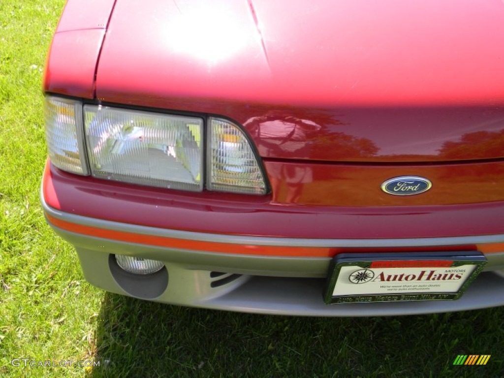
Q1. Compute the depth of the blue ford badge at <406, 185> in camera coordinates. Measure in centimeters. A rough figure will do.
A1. It's roughly 134 cm from the lens.

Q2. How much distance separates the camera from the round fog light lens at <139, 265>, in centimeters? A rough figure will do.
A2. I'd estimate 158 cm.

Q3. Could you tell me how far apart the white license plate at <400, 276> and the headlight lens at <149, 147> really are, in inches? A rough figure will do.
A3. 23 in

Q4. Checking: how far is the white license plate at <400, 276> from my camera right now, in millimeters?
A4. Looks like 1442 mm.

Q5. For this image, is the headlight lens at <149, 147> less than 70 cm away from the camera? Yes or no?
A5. no

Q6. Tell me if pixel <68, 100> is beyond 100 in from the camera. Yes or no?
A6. no

